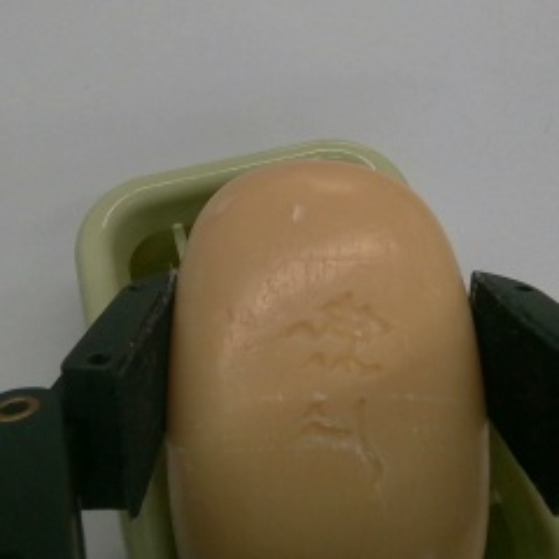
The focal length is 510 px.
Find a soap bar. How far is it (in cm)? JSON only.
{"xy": [329, 448], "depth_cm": 7.2}
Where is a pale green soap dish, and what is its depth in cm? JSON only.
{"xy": [138, 222], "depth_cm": 12.9}
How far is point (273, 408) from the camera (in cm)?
7.4
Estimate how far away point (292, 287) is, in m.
0.081
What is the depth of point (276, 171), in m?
0.096
